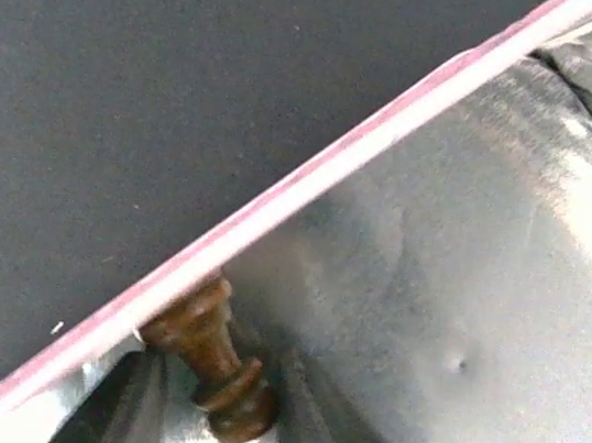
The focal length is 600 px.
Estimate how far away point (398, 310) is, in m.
0.101
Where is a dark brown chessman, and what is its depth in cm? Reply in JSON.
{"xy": [239, 402], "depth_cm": 8.8}
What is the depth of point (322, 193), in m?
0.102
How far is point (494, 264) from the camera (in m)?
0.100
